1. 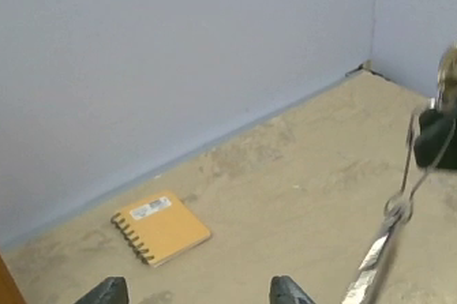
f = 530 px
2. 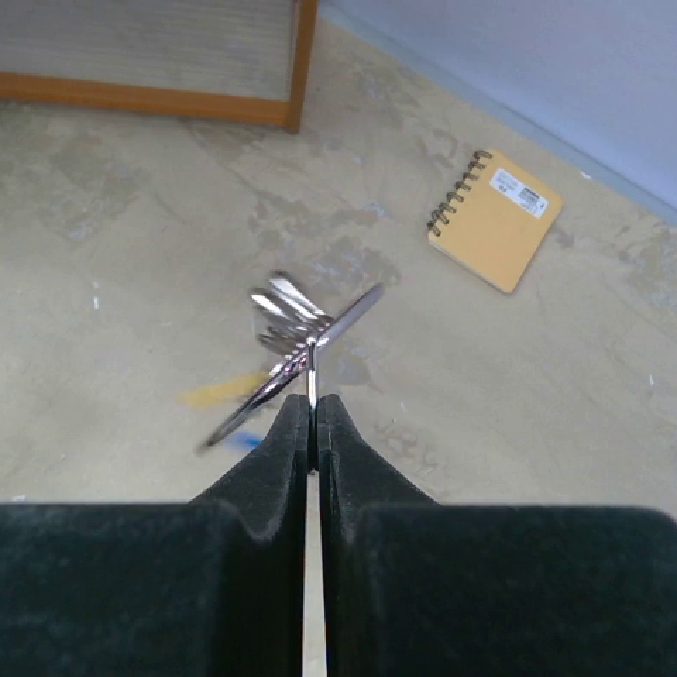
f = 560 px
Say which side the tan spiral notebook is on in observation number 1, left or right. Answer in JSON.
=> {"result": "left"}
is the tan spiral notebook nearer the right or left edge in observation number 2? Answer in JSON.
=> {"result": "right"}
